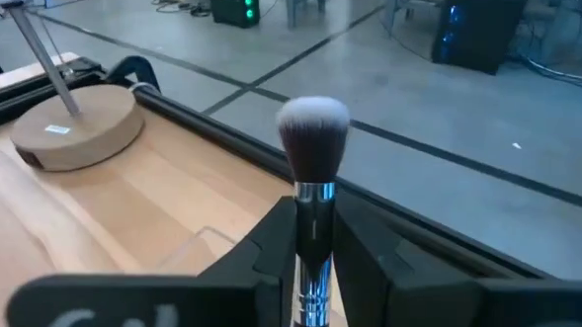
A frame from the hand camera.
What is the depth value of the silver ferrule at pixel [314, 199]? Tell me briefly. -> 3.7 inches, roughly.
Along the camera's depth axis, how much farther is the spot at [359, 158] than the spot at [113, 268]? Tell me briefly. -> Estimated 52.7 inches.
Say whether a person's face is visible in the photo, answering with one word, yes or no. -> No
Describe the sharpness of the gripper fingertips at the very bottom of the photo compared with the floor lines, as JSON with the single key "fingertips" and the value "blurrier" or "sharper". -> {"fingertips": "blurrier"}
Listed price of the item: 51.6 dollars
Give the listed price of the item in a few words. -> 51.6 dollars
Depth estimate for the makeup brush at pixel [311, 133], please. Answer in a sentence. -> Its depth is about 3.5 inches.
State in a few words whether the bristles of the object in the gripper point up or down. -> Pointing up
